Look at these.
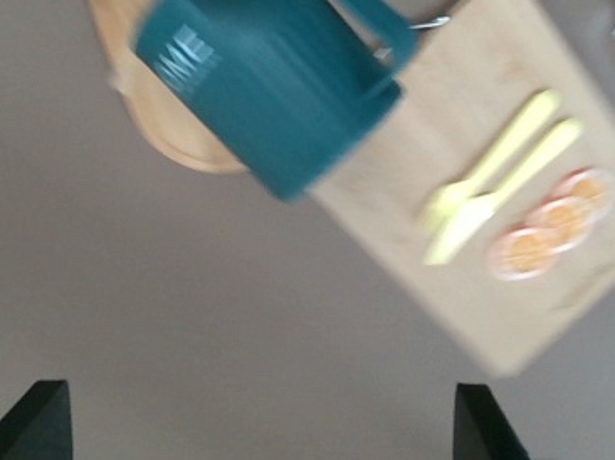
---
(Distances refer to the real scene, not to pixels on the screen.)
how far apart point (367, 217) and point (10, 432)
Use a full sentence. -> The estimated distance from point (10, 432) to point (367, 217) is 44.6 cm.
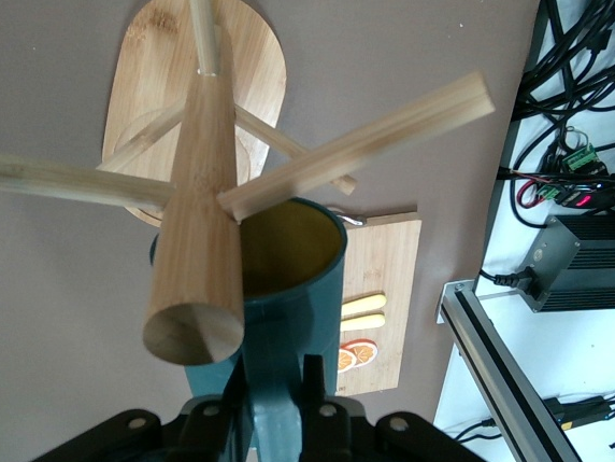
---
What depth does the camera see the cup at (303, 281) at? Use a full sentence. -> The range from the camera to the cup at (303, 281) is 16.2 cm.
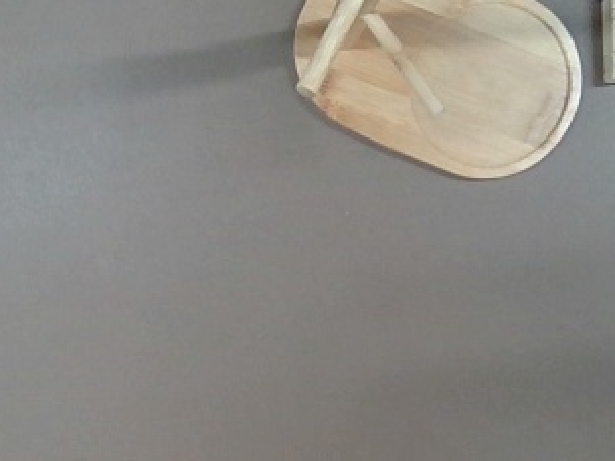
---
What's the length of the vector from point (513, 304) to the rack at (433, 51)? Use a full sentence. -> Measured point to point, point (513, 304) and the rack at (433, 51) are 20.4 cm apart.
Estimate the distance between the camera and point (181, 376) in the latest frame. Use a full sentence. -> Looking through the camera, point (181, 376) in the latest frame is about 62.1 cm away.
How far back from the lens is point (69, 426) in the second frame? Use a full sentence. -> The camera sees point (69, 426) in the second frame at a depth of 60.8 cm.
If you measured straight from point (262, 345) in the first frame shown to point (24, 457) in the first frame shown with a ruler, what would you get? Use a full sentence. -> The straight-line distance between point (262, 345) in the first frame shown and point (24, 457) in the first frame shown is 48.2 cm.
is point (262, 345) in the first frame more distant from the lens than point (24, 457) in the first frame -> Yes
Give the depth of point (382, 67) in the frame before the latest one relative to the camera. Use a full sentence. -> Looking through the camera, point (382, 67) in the frame before the latest one is about 35.9 cm away.
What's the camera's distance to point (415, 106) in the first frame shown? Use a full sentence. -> The image puts point (415, 106) in the first frame shown at a depth of 52.6 cm.
